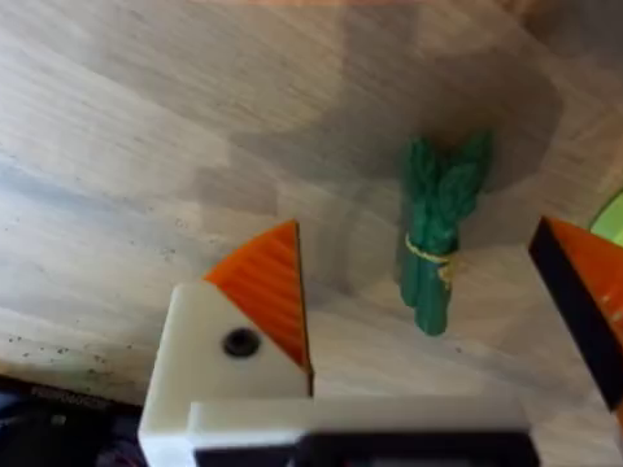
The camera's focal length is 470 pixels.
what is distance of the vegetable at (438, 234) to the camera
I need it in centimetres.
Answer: 20.2 centimetres
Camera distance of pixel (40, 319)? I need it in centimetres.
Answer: 23.8 centimetres
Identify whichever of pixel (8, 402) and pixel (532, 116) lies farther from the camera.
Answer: Pixel (8, 402)
